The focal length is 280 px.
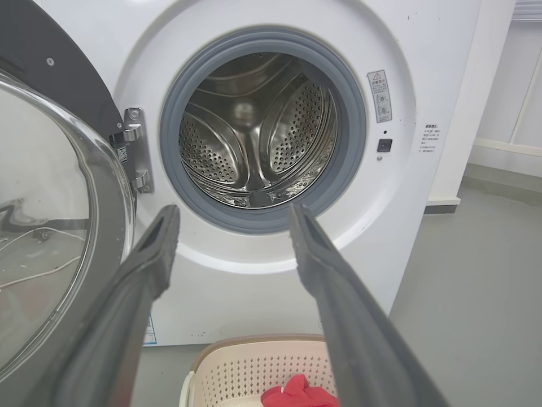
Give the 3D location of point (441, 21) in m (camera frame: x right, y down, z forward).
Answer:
(0.240, -0.256, 0.399)

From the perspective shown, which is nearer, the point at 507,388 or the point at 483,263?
the point at 507,388

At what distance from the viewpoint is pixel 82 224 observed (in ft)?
0.990

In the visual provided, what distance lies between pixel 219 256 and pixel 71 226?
0.949 feet

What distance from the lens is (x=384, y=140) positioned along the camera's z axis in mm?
487

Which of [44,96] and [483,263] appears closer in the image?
[44,96]

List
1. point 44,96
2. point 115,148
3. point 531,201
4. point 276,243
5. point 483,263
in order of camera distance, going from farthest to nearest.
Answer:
point 531,201 > point 483,263 > point 276,243 > point 115,148 > point 44,96

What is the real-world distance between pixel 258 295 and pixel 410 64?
0.484 metres

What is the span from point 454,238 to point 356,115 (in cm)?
94.0

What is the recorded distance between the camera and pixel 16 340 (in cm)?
25.5

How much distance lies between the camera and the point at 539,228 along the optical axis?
4.027 ft

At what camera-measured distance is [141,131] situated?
1.356 ft

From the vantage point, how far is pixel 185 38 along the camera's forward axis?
14.56 inches

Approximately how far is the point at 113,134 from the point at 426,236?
116.2 centimetres

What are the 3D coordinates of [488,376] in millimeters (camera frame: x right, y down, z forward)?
(480, 383, 648)

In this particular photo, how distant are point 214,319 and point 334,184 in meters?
0.377

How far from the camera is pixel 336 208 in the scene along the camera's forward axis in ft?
1.761

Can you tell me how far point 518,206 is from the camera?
1.407 meters

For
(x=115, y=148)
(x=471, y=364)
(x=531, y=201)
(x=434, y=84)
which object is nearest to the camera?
(x=115, y=148)

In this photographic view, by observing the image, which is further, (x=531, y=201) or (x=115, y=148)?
(x=531, y=201)

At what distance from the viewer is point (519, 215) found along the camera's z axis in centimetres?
133.6

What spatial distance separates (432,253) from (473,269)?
0.411 ft

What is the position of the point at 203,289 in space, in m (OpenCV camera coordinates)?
(-0.136, 0.172, 0.552)
